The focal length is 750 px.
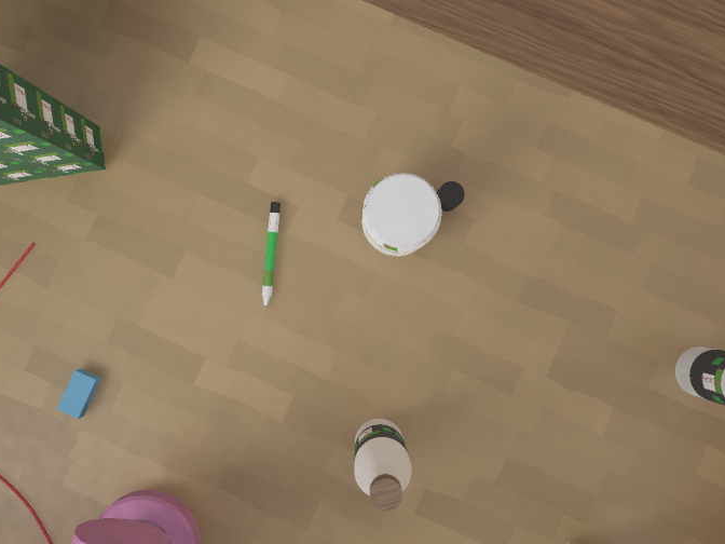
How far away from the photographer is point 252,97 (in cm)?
92.5

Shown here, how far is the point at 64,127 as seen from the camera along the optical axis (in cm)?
79.9

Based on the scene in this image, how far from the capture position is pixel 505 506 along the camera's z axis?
3.002 feet

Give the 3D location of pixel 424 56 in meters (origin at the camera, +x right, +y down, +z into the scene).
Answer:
(0.077, -0.267, 0.927)

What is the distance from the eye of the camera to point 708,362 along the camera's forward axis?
0.847 m

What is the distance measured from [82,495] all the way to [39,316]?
0.745 ft

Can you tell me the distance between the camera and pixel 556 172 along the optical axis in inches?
36.41

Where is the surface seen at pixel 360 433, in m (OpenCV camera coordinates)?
(-0.002, 0.189, 0.875)

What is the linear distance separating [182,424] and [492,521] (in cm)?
39.7

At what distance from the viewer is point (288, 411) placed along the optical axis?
91.6cm

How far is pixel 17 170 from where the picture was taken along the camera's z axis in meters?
0.850

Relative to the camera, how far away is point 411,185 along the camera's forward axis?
30.86 inches

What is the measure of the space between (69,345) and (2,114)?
0.352 meters

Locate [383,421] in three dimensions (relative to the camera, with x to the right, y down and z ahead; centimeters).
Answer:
(2.5, 18.0, 89.9)

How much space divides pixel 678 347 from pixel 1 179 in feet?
2.769

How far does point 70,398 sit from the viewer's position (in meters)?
0.894
